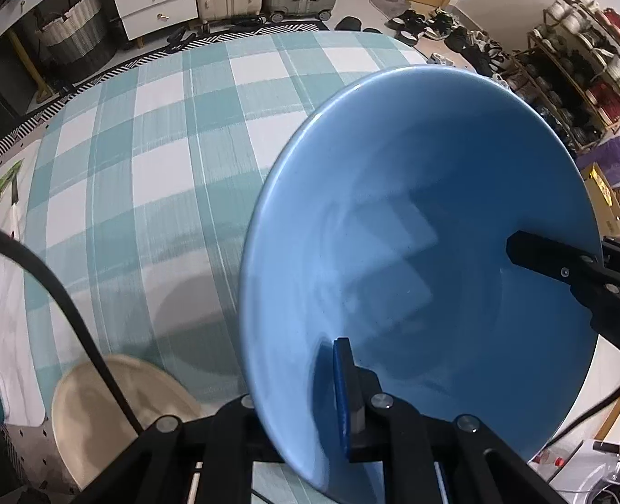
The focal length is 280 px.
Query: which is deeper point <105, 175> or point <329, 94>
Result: Point <329, 94> is the farther one.
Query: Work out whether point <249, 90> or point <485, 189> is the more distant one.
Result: Looks like point <249, 90>.
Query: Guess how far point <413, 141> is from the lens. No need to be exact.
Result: 12 centimetres, roughly.
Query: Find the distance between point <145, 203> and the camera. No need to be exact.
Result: Its depth is about 28 centimetres.
